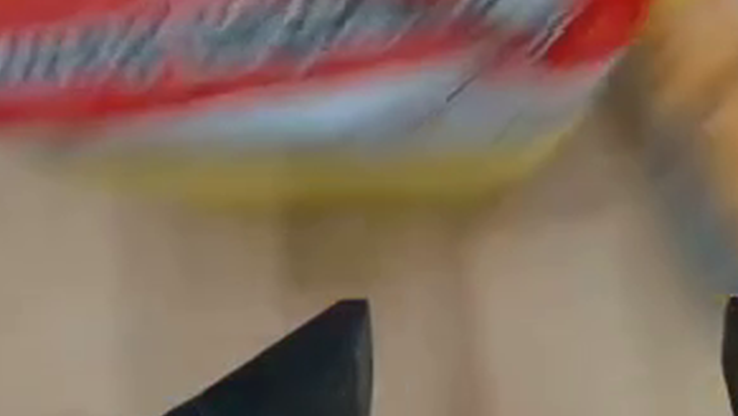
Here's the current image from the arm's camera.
Camera distance of the point at <445, 371>, in inches? Approximately 8.6 inches
How far away does the point at <8, 295> sit from the point where this was shot, in inches? Approximately 9.1 inches
If I drew a straight line from the point at <389, 24> to the point at <8, 295>, how long would it be, in inches? Approximately 5.4 inches
